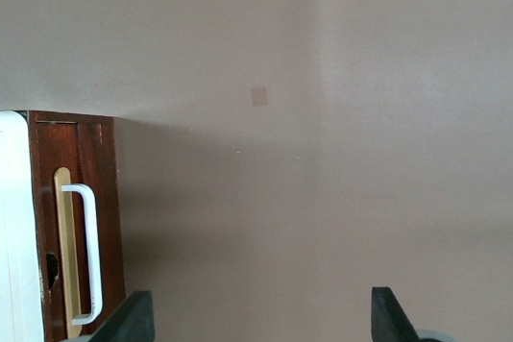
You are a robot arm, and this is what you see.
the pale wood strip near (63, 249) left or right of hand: left
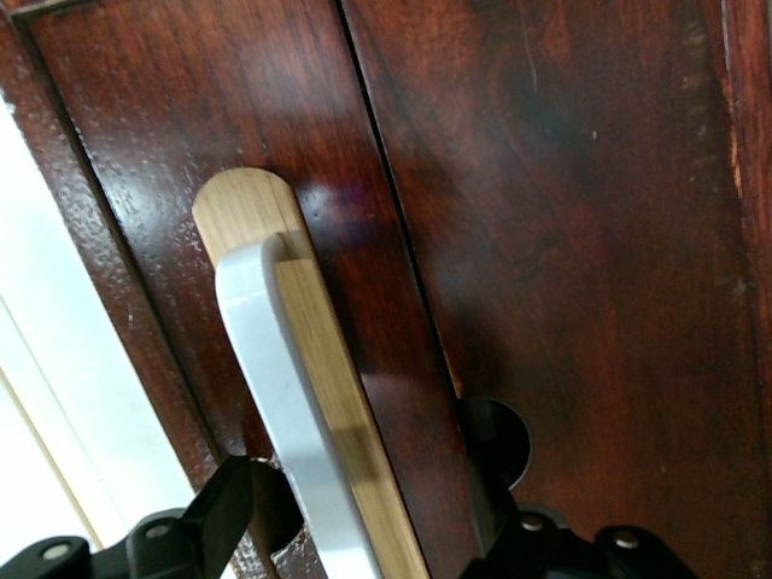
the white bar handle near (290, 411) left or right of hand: left
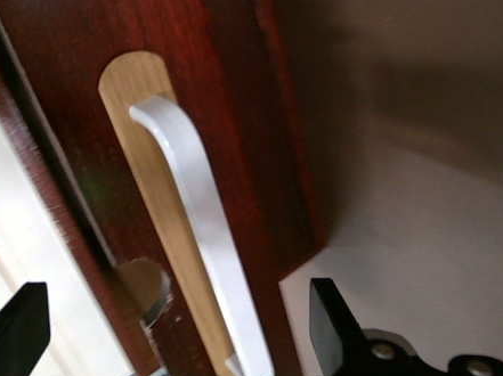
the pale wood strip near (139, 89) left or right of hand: left
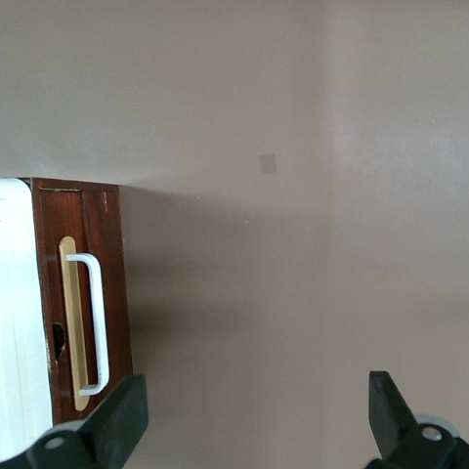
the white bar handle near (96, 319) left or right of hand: left
